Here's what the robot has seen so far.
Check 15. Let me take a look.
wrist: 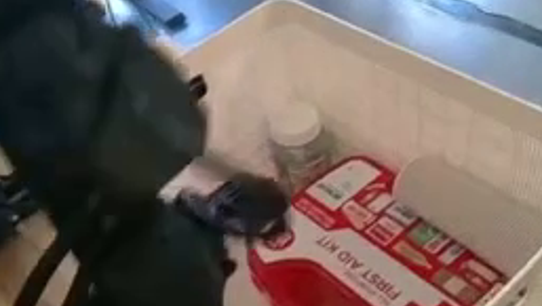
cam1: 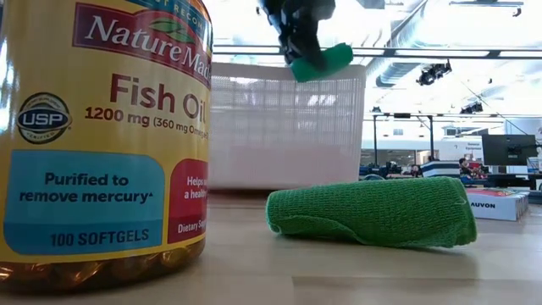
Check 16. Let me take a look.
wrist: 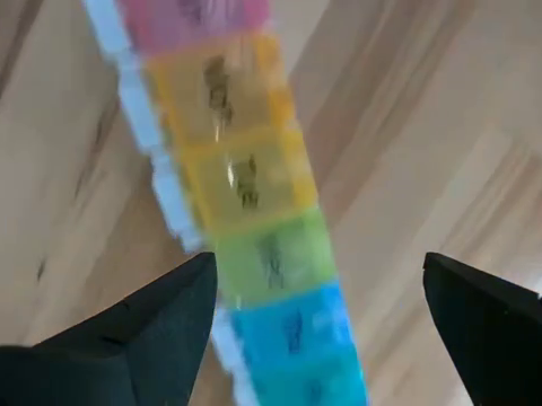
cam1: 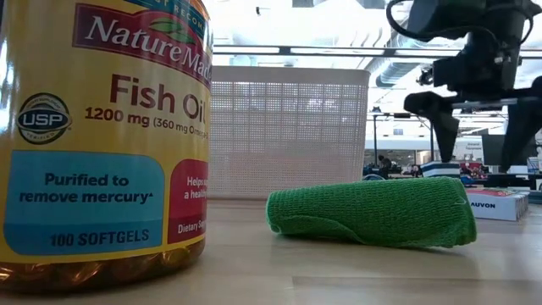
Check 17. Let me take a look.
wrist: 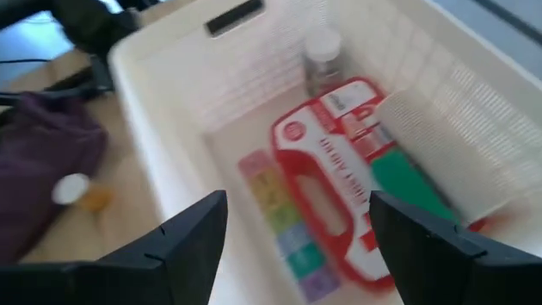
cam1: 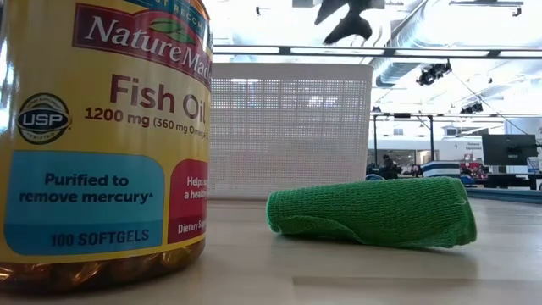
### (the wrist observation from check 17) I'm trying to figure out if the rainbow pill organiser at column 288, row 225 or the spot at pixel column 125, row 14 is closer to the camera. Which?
the rainbow pill organiser at column 288, row 225

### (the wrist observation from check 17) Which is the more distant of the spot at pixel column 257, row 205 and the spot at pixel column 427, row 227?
the spot at pixel column 257, row 205

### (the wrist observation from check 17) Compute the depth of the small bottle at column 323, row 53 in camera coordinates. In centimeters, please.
39.6 cm

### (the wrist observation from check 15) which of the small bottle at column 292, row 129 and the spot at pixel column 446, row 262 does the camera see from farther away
the small bottle at column 292, row 129

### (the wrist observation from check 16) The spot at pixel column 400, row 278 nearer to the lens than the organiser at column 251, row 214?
no

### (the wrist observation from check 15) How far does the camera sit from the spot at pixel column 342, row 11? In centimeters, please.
264.6 cm

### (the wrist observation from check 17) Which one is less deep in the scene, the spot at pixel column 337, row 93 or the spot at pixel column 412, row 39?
the spot at pixel column 412, row 39

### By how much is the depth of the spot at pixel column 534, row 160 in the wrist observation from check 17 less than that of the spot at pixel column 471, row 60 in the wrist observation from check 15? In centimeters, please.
202.8 cm

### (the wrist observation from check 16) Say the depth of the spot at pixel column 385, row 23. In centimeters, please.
15.0 cm

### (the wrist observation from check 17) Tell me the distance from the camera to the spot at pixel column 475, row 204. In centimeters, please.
28.1 cm

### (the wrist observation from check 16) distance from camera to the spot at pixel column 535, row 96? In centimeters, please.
16.3 cm

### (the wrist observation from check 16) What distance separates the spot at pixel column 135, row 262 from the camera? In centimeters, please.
16.4 cm

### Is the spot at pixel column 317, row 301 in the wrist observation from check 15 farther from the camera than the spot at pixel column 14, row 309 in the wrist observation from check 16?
yes

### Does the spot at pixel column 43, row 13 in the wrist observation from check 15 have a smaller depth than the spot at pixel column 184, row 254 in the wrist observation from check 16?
no

